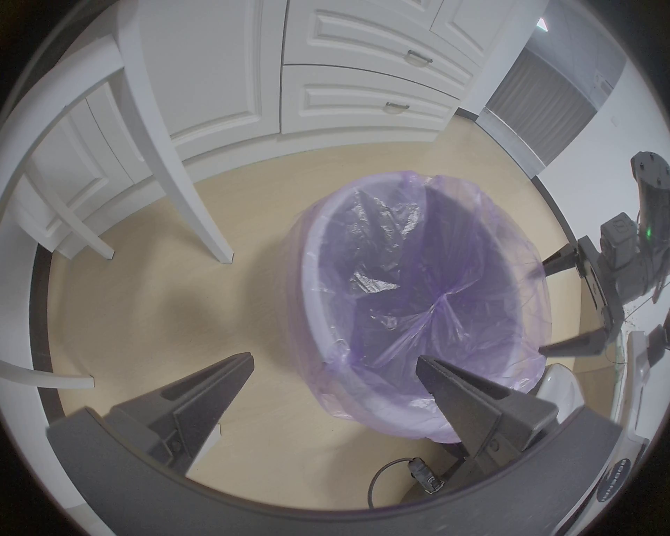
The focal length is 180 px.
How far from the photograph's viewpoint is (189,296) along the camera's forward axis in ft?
0.98

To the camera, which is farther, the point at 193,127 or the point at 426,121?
the point at 426,121

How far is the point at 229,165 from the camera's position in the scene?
0.42 metres

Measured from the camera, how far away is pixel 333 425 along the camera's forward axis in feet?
0.85

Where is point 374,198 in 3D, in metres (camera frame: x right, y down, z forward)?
(0.039, -0.068, 0.167)

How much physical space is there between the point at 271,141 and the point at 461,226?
50.0 centimetres

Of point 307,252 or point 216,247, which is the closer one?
point 307,252

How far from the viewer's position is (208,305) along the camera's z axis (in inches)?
11.85

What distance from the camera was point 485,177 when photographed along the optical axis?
0.75 m

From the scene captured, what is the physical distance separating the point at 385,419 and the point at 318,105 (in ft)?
1.98

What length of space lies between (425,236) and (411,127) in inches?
27.50

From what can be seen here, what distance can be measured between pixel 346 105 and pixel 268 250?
1.524 ft

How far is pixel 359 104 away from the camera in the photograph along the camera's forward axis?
0.42m

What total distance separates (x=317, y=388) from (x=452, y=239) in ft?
0.71

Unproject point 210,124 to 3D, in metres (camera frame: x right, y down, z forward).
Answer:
(-0.277, -0.324, 0.286)

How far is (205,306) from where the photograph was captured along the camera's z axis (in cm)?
29.8

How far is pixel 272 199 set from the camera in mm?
419

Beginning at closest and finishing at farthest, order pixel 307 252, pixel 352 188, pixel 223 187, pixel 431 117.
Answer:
1. pixel 307 252
2. pixel 352 188
3. pixel 223 187
4. pixel 431 117

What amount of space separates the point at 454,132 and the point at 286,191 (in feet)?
4.50

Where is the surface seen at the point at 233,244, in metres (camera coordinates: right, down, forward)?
(-0.216, -0.052, 0.357)

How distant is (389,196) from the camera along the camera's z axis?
0.17 meters

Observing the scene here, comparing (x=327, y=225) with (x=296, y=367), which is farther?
(x=296, y=367)

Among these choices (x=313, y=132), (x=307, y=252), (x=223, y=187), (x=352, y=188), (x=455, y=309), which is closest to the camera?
(x=307, y=252)
